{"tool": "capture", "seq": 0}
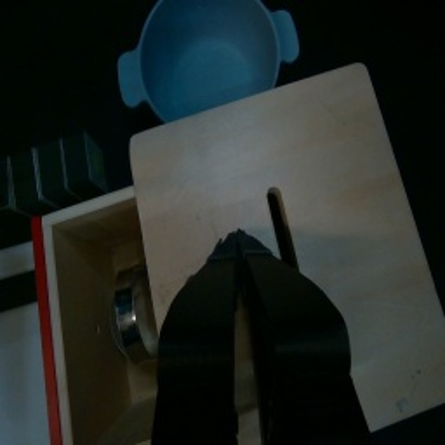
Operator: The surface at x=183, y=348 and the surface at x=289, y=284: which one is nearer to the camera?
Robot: surface at x=183, y=348
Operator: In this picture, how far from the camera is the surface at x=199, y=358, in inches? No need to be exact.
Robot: 3
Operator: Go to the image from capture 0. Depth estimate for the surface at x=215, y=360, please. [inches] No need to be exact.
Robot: 3
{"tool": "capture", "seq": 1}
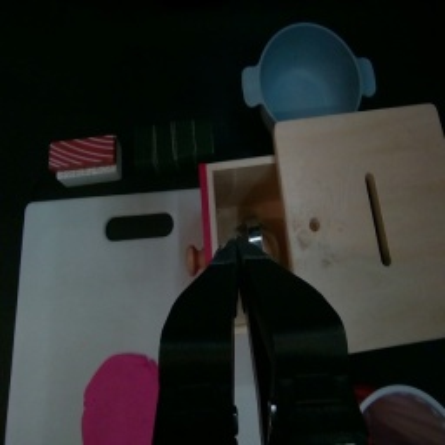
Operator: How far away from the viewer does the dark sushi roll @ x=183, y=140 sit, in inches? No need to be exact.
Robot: 14
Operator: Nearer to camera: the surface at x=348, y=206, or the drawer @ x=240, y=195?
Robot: surface at x=348, y=206
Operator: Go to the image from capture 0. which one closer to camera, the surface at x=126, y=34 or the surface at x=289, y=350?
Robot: surface at x=289, y=350
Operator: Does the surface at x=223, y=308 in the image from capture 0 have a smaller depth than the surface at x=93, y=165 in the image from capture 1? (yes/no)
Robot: Yes.
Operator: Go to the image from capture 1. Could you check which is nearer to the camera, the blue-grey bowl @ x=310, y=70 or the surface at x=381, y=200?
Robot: surface at x=381, y=200
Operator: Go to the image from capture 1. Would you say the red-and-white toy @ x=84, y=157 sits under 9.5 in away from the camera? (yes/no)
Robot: No.
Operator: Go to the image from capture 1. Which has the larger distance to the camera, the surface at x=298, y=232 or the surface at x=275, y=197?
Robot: surface at x=275, y=197
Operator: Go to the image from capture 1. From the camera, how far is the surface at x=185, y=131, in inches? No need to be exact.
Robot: 14
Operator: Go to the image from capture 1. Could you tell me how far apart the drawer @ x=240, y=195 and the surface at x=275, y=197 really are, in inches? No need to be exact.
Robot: 2
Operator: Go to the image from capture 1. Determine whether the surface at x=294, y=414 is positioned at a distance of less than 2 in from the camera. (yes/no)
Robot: No.
